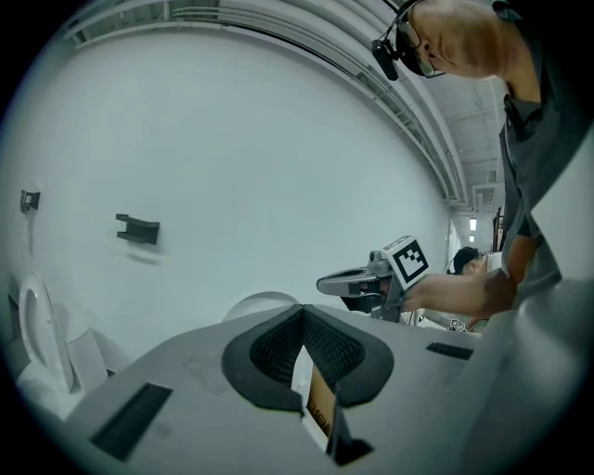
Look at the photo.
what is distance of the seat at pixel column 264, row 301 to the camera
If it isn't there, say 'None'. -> 42.7 centimeters
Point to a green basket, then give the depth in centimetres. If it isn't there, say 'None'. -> None
